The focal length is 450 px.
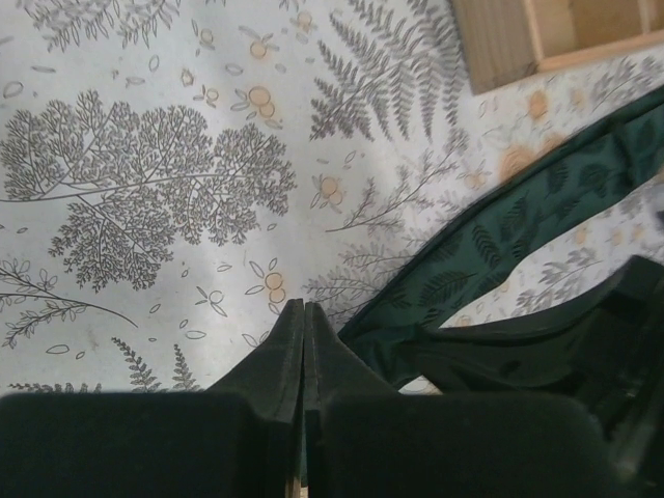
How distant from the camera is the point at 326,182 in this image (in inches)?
9.79

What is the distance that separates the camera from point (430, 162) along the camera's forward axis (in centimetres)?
28.3

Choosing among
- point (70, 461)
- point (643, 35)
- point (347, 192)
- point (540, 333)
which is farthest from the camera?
point (643, 35)

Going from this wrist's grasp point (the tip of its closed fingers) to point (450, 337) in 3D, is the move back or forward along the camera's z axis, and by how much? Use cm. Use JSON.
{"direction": "forward", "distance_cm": 6.3}

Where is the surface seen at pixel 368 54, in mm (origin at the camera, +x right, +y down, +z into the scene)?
(21, -113, 260)

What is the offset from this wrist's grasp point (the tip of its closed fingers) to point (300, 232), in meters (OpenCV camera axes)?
(-0.009, -0.029, 0.093)

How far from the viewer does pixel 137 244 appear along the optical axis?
8.01 inches

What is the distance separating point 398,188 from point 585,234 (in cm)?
18.2

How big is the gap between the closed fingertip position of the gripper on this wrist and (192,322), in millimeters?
91

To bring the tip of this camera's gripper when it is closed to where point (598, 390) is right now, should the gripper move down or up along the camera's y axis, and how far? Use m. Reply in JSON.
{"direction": "down", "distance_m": 0.019}

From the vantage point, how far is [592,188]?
1.106ft

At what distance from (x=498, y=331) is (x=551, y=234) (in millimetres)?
169

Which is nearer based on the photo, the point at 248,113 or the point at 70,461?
the point at 70,461

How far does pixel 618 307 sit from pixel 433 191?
0.152 metres

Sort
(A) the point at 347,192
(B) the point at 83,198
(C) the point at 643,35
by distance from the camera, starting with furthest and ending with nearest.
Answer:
1. (C) the point at 643,35
2. (A) the point at 347,192
3. (B) the point at 83,198

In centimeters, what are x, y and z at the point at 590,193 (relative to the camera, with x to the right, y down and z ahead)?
(19.4, -4.2, 34.1)

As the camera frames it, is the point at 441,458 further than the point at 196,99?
No

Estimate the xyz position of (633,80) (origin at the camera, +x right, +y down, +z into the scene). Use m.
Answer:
(0.252, -0.141, 0.381)

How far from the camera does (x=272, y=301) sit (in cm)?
23.5

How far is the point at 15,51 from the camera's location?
18.0 cm

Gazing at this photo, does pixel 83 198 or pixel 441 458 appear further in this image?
pixel 83 198

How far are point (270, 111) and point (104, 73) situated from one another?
7.9cm

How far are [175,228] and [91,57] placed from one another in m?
0.084

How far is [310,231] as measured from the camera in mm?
245

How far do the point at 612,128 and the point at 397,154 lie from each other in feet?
0.671

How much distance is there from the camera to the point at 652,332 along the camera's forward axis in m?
0.131

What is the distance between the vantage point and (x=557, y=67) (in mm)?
266
